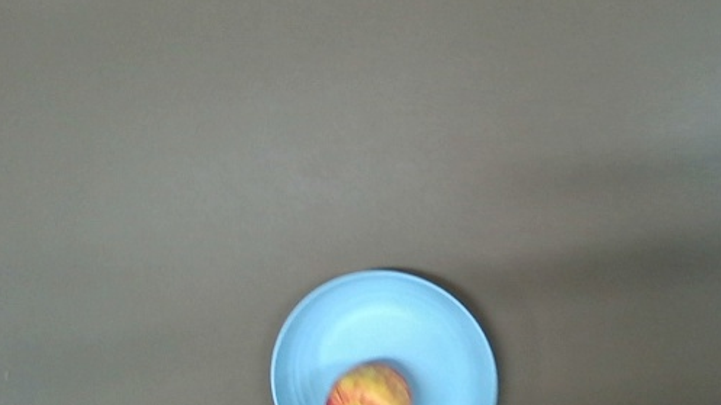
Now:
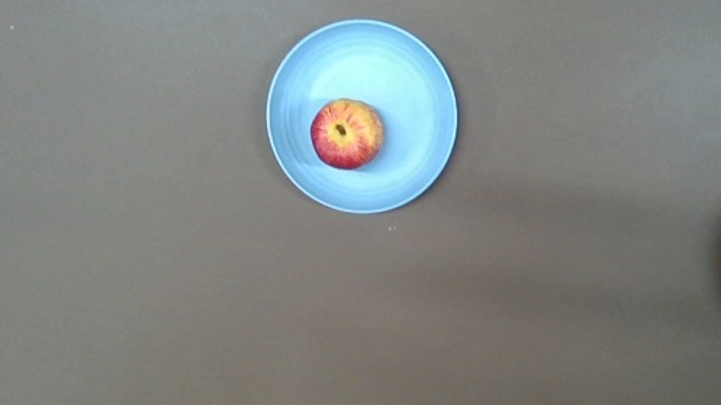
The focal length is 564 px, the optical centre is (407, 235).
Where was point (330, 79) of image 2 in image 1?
[336, 339]
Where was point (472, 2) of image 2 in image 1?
[473, 213]
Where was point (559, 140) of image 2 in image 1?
[626, 340]
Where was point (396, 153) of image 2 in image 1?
[433, 403]
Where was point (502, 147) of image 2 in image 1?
[558, 365]
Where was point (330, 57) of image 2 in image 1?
[329, 316]
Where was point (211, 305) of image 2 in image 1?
out of view
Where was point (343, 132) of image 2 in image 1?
out of view
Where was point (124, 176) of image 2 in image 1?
out of view
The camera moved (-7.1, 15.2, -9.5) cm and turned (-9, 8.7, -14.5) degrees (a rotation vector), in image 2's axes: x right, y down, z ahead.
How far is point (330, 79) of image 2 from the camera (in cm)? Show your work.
In image 1: (336, 339)
Lens distortion: small
With the camera's turn undone = (336, 339) rotated by (9, -8.7, 14.5) degrees = (236, 220)
Parallax in y = 220 - 79 = 141 px
Pixels from centre = 220 - 235 = -15 px
Depth = (focal length · move down - pixels from centre · move ahead) / parallax = (564 · 15.2 - (-15) · (-9.5)) / 141 = (8572.8 - 142.5) / 141 = 8430.3 / 141 = 59.8 cm
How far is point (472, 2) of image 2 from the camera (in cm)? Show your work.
In image 1: (473, 213)
Lens distortion: small
With the camera's turn undone = (473, 213) rotated by (9, -8.7, 14.5) degrees = (403, 131)
Parallax in y = 131 - 2 = 129 px
Pixels from centre = 131 - 235 = -104 px
Depth = (focal length · move down - pixels from centre · move ahead) / parallax = (564 · 15.2 - (-104) · (-9.5)) / 129 = (8572.8 - 988) / 129 = 7584.8 / 129 = 58.8 cm
